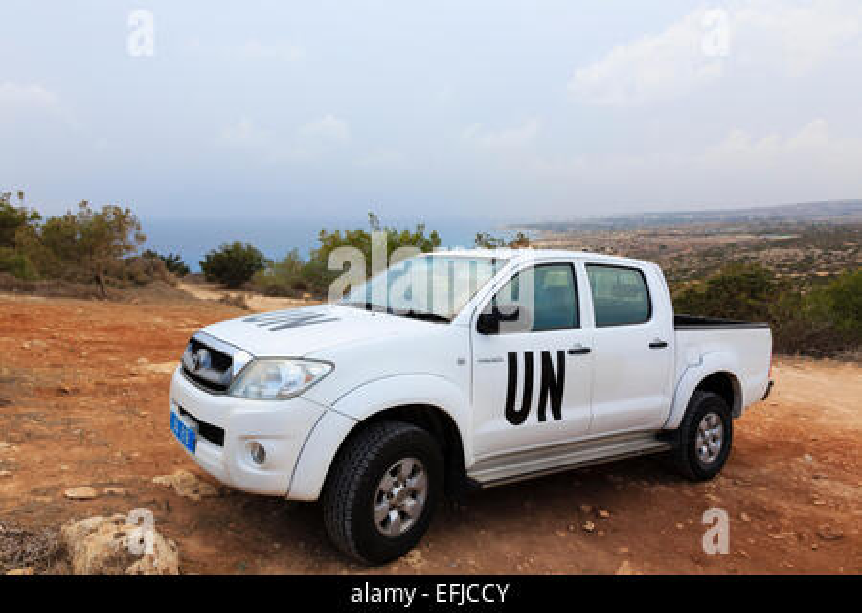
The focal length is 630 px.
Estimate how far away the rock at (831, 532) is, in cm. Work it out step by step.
Edges: (817, 530), (845, 536)
True size ≈ 19.8 cm
Apparent size = √((845 − 817)² + (536 − 530)²) = 29 px
Distance = focal length × true size ÷ apparent size = 630 × 19.8 ÷ 29 = 430.1 cm
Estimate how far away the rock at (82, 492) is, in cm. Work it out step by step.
Edges: (63, 492), (98, 492)
True size ≈ 22.6 cm
Apparent size = 98 − 63 = 35 px
Distance = focal length × true size ÷ apparent size = 630 × 22.6 ÷ 35 = 406.8 cm
